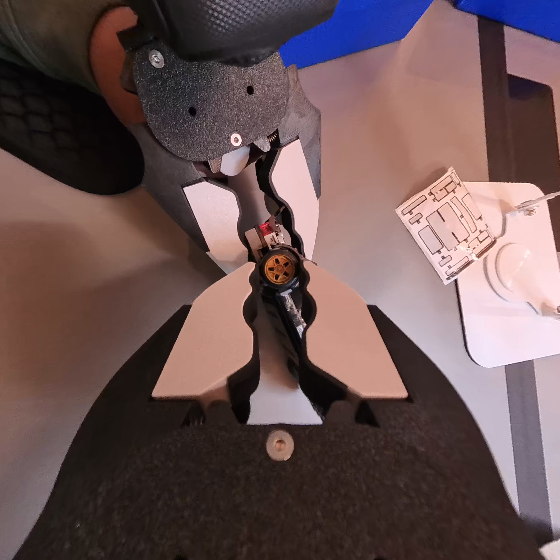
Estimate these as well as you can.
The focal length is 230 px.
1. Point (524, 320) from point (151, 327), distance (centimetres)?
42.7 cm
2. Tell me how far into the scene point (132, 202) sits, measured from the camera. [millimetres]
211 mm
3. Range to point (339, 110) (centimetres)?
26.8 cm
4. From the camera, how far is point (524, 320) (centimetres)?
29.4 cm
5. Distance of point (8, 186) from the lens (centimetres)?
19.1 cm
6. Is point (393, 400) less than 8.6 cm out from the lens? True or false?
true
